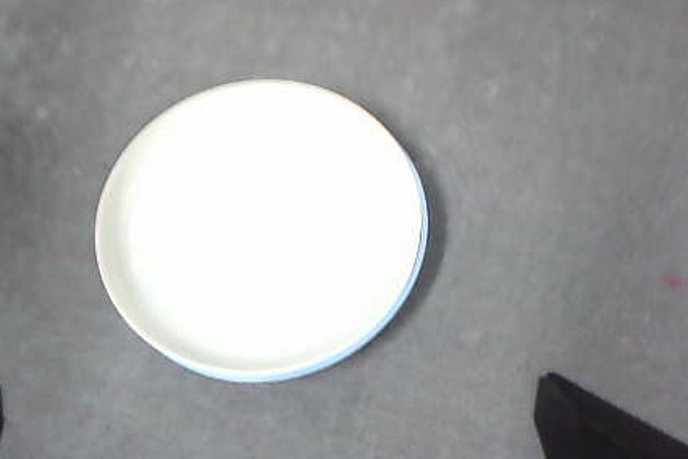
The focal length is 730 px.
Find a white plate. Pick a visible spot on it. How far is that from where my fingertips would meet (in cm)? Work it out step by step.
Where the fingertips would meet: at (274, 398), depth ≈ 12.3 cm
White plate: at (260, 230), depth ≈ 47.7 cm
Ahead = object depth - fingertip depth = 47.7 - 12.3 = 35.4 cm
Right of the fingertips ≈ -0.6 cm
Down from the fingertips ≈ -2.5 cm
Distance = √(ahead² + right² + down²) = √(35.4² + (-0.6)² + (-2.5)²) = 35.5 cm
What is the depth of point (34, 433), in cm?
44.8
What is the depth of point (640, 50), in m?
0.484
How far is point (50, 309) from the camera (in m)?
0.486
